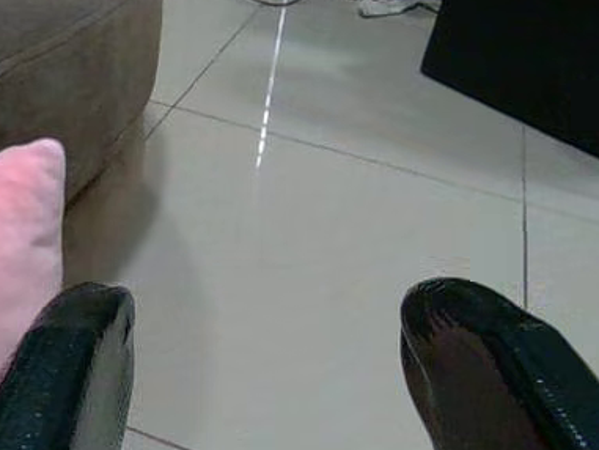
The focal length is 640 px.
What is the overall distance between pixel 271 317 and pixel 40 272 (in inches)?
16.17

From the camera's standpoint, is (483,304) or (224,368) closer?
(483,304)

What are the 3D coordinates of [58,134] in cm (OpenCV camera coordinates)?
(-18.5, -6.9, 47.5)

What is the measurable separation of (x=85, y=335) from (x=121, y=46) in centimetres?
50.7

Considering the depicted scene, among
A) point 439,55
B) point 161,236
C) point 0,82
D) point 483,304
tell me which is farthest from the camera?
point 439,55

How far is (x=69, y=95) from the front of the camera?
473 millimetres

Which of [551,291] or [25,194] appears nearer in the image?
[25,194]

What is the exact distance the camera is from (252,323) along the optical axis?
0.70 metres

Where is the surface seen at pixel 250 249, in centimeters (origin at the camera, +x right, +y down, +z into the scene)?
(-6.3, 3.1, 79.5)

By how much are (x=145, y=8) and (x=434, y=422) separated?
0.55 m

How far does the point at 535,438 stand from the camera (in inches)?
2.67

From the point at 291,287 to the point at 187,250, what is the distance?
133 millimetres

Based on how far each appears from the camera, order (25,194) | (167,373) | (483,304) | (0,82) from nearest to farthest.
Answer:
(483,304), (25,194), (0,82), (167,373)

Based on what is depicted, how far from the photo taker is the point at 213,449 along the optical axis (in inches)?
22.91

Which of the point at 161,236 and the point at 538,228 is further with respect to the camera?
the point at 538,228

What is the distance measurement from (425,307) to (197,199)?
76.8 cm

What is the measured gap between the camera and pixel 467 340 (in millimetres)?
82

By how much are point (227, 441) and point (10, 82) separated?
0.37 m

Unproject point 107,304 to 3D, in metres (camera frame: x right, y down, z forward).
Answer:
(-0.026, 0.011, 0.084)

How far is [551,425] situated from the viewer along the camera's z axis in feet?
0.22

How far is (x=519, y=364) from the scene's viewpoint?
0.07 m

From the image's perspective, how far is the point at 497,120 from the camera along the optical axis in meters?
1.17

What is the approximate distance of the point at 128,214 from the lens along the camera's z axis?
79.0 cm
